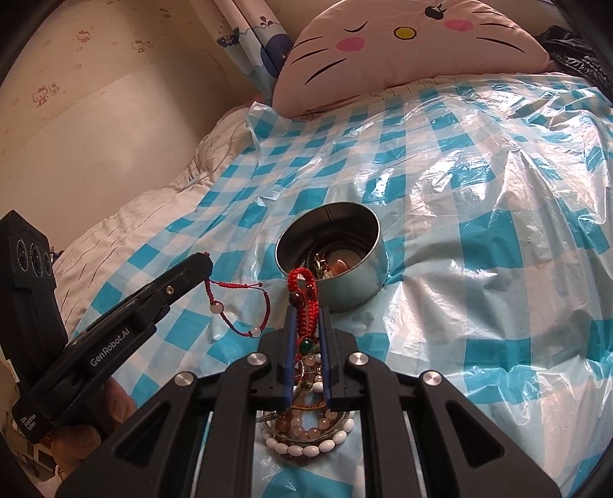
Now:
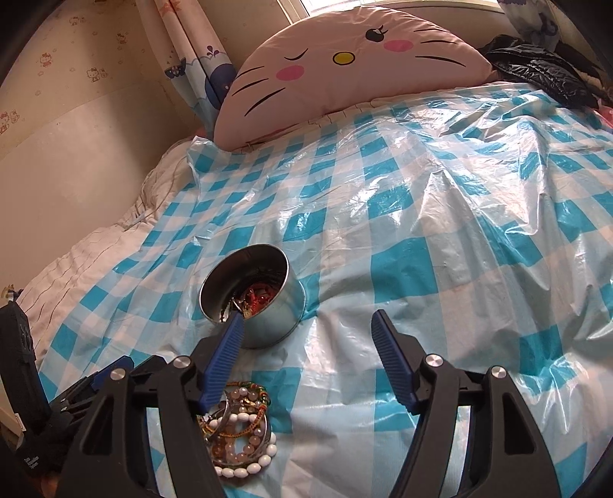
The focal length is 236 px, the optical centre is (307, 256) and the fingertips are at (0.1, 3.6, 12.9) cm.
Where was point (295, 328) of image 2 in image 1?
[378, 292]
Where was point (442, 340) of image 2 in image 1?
[526, 315]
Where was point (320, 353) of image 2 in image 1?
[409, 319]
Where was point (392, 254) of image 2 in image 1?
[481, 223]
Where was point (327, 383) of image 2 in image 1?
[416, 351]
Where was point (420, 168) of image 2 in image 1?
[496, 145]
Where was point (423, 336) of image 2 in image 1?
[510, 309]
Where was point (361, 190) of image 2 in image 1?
[439, 160]
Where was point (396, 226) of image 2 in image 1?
[480, 198]
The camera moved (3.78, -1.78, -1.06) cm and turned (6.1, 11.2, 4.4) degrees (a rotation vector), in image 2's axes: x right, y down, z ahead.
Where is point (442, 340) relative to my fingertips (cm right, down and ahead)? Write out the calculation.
Match in image 1: (526, 315)
Lens distortion: too large to triangulate
Depth ≈ 14.3 cm
Right of the camera ≈ 9.7 cm
Down from the camera ≈ 6.1 cm
Offset = (right, down, depth) - fingertips = (9.7, 6.1, 14.3) - (0.1, 3.6, 12.9) = (9.6, 2.5, 1.4) cm
If I closed now, would that point be between the fingertips? no
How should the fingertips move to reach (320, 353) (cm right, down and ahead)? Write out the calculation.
Match in image 1: (409, 319)
Lens distortion: too large to triangulate
Depth ≈ 18.1 cm
Right of the camera ≈ 1.0 cm
Down from the camera ≈ 7.8 cm
Offset = (right, down, depth) - fingertips = (1.0, 7.8, 18.1) - (0.1, 3.6, 12.9) = (0.9, 4.2, 5.2) cm
If I closed now, would that point be between the fingertips? no
